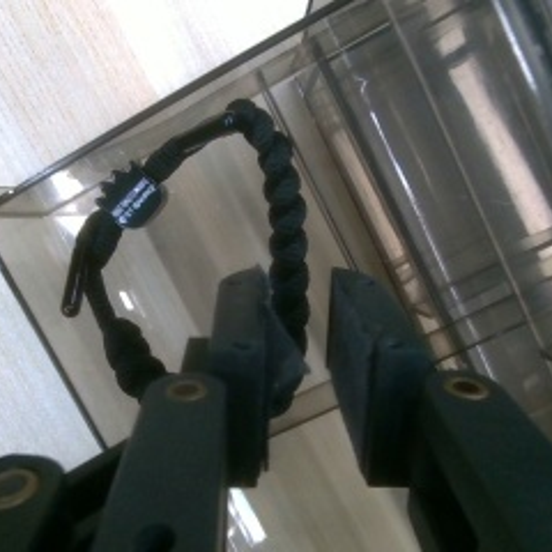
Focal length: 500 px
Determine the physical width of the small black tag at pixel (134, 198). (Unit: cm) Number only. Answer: 1.0
